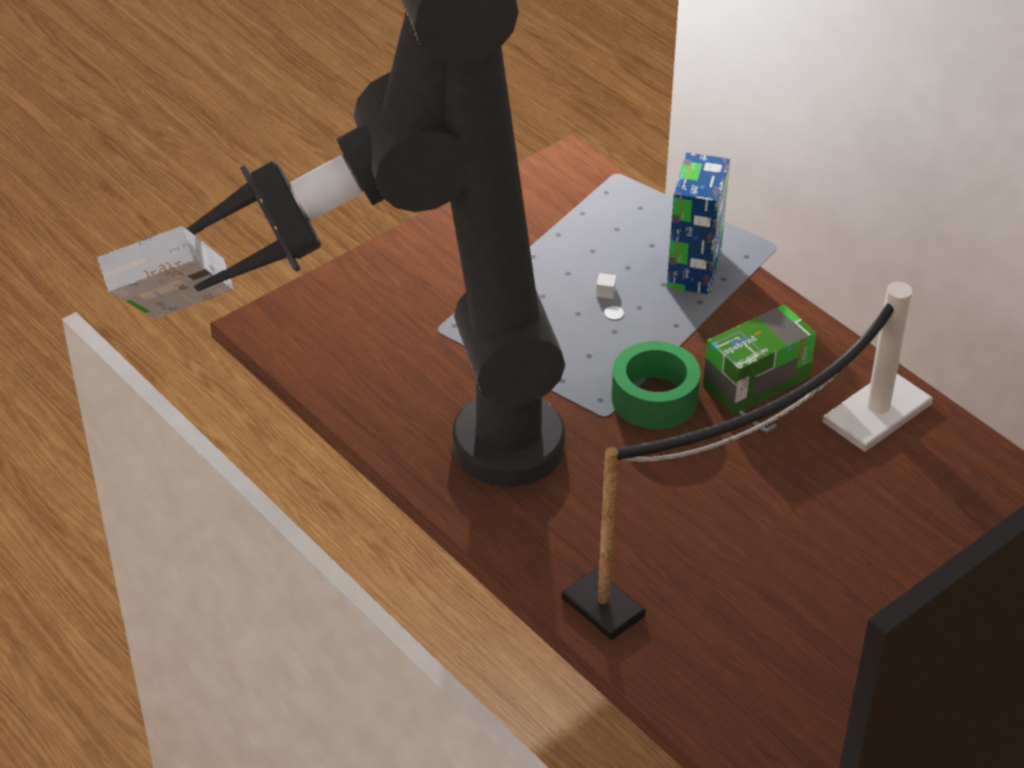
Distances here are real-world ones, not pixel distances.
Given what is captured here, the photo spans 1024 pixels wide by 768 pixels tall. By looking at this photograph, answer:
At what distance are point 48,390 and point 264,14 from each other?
127.1 centimetres

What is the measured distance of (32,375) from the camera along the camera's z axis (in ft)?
12.409

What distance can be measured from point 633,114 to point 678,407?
198.9 centimetres

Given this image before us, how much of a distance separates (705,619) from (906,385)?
457 millimetres

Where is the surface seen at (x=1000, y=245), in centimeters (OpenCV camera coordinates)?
(64.1, -18.2, 266.0)

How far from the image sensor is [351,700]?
2294 millimetres

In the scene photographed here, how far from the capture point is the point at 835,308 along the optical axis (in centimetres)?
299.4

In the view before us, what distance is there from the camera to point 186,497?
2.417 m

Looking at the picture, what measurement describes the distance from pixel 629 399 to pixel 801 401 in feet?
0.754

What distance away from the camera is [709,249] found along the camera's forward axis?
8.613ft

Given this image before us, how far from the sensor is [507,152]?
2.122 meters

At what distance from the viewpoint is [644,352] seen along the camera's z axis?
2531mm

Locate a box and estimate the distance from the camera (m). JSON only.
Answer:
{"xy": [758, 359], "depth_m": 2.477}

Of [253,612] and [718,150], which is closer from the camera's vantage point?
[253,612]

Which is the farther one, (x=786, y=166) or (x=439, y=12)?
(x=786, y=166)

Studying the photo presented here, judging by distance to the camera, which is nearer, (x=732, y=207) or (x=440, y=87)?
(x=440, y=87)

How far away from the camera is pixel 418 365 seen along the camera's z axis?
2.582 meters

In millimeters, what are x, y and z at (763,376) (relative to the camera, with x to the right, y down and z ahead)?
(311, -9, 2505)
